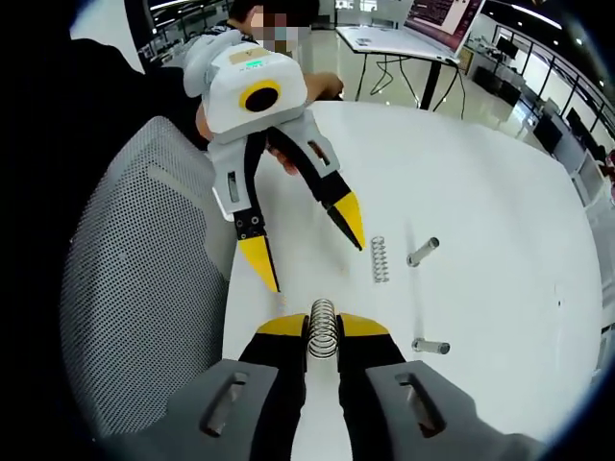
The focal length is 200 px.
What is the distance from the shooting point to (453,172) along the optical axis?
0.940 feet

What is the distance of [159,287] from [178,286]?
0.025m

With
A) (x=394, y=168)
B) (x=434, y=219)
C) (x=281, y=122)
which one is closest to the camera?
(x=281, y=122)

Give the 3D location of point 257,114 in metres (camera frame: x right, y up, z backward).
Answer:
(-0.039, 0.076, -0.119)

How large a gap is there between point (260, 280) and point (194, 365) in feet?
0.465

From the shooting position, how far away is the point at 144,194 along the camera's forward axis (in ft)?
0.491

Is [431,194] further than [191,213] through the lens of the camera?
Yes

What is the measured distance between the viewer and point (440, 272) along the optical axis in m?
0.211

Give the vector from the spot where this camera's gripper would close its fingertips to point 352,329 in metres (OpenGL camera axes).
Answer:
(0.014, 0.013, 0.038)

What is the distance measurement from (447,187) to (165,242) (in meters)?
0.389

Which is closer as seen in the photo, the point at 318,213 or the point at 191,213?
the point at 191,213

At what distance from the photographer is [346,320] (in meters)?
0.101

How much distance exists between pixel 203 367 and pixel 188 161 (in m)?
0.252

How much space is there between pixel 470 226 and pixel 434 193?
2.97 inches

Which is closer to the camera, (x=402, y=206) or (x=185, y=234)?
(x=185, y=234)

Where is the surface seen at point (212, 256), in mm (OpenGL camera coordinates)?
(-130, -37, -234)

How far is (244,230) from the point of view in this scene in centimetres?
14.4

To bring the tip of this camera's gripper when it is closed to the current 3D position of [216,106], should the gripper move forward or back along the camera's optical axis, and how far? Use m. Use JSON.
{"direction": "back", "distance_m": 0.030}

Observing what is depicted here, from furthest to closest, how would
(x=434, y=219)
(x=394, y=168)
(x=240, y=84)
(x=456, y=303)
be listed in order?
(x=394, y=168)
(x=434, y=219)
(x=456, y=303)
(x=240, y=84)

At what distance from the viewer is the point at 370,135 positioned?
1.093 ft

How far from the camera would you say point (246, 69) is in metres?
0.085

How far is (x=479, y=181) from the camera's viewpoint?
0.903 feet

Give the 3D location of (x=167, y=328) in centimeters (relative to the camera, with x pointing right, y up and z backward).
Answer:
(-15.8, -10.9, -15.6)

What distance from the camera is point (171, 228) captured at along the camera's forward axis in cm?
18.1

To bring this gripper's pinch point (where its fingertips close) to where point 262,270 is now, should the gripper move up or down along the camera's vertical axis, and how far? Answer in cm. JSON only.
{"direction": "up", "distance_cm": 3.0}

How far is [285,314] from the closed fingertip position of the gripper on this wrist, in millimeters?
91

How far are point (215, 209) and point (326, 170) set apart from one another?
0.548 ft
